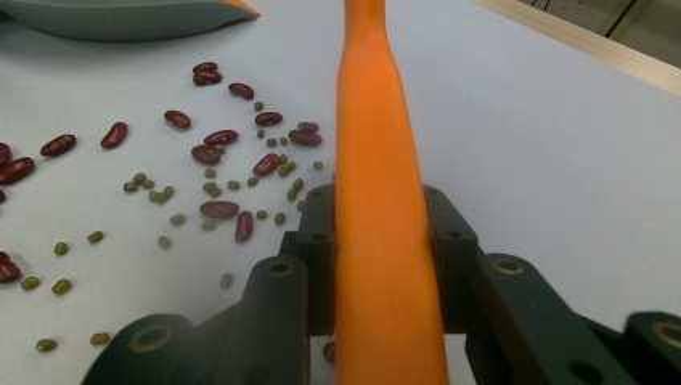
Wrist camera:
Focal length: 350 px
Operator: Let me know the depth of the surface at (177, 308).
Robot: approximately 5 in
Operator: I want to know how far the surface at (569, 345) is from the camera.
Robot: approximately 2 in
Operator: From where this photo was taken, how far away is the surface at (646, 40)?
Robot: approximately 42 in
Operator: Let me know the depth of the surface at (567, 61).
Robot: approximately 11 in
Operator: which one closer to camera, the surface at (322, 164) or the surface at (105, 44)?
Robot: the surface at (322, 164)
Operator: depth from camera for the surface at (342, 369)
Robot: approximately 3 in
